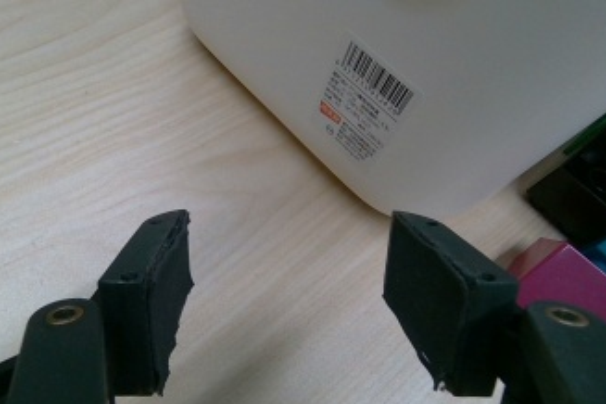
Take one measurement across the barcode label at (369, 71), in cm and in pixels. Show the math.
Actual span ≈ 2.4 cm
Endpoints: (347, 52), (407, 105)
Apparent span = √((407 - 347)² + (105 - 52)²) = 80 px
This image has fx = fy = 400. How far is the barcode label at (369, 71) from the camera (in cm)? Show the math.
Depth = focal length · actual span / apparent span = 400 · 2.4 / 80 = 12.0 cm
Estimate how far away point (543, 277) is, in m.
0.139
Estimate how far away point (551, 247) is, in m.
0.144
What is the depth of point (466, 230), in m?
0.171
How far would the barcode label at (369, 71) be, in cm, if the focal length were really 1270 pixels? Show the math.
Depth = focal length · actual span / apparent span = 1270 · 2.4 / 80 = 38.1 cm
